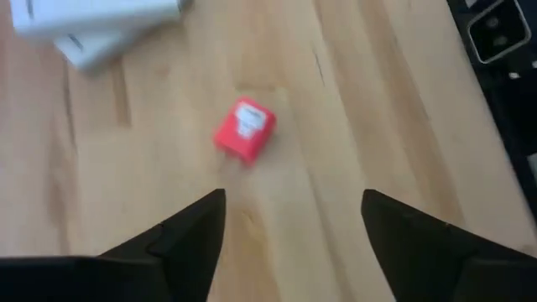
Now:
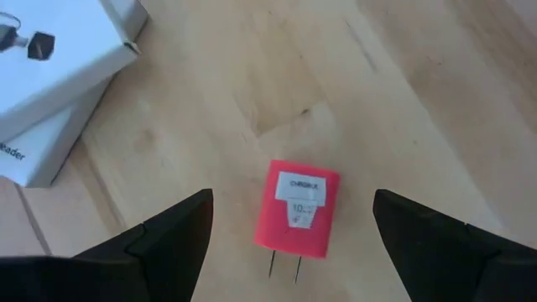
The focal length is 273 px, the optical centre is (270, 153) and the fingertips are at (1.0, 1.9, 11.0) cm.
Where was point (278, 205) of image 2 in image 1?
[235, 119]
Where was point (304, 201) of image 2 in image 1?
[250, 123]
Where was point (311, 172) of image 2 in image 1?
[260, 109]
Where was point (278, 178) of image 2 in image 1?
[240, 105]
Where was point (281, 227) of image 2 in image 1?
[232, 132]
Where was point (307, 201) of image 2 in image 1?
[252, 123]
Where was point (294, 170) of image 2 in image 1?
[251, 105]
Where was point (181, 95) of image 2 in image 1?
[197, 52]
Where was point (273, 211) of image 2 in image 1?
[231, 121]
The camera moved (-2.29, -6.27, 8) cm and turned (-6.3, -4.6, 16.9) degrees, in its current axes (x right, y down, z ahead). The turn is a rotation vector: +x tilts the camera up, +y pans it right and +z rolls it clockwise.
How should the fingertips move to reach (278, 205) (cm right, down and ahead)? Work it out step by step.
Match in image 1: (235, 119)
Lens distortion: small
Without the rotation = (235, 119) rotated by (6.3, 4.6, -16.9) degrees = (244, 97)
Shift in y = 97 - 205 = -108 px
Pixels from centre = 97 - 153 = -56 px
Depth = (focal length * move down - pixels from centre * move ahead) / shift = (273 * (-6.27) - (-56) * 8) / (-108) = (-1711.71 - (-448)) / (-108) = -1263.71 / (-108) = 11.7 cm
Right of the camera = (x - centre x) * depth / focal length = (278 - 270) * 11.7 / 273 = 0.3 cm
Down from the camera = (y - centre y) * depth / focal length = (205 - 153) * 11.7 / 273 = 2.2 cm
Offset = (right, down, depth) - fingertips = (0.3, 2.2, 11.7) - (1.0, 1.9, 11.0) = (-0.7, 0.3, 0.7) cm
Is that point where the fingertips would close? maybe
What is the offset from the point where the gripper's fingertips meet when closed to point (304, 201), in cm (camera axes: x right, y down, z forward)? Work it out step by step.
Match in image 1: (250, 123)
Lens distortion: small
Without the rotation = (250, 123) rotated by (6.3, 4.6, -16.9) degrees = (259, 97)
Shift in y = 97 - 201 = -104 px
Pixels from centre = 97 - 153 = -56 px
Depth = (focal length * move down - pixels from centre * move ahead) / shift = (273 * (-6.27) - (-56) * 8) / (-104) = (-1711.71 - (-448)) / (-104) = -1263.71 / (-104) = 12.2 cm
Right of the camera = (x - centre x) * depth / focal length = (304 - 270) * 12.2 / 273 = 1.5 cm
Down from the camera = (y - centre y) * depth / focal length = (201 - 153) * 12.2 / 273 = 2.1 cm
Offset = (right, down, depth) - fingertips = (1.5, 2.1, 12.2) - (1.0, 1.9, 11.0) = (0.5, 0.2, 1.2) cm
Is that point where the fingertips would close? maybe
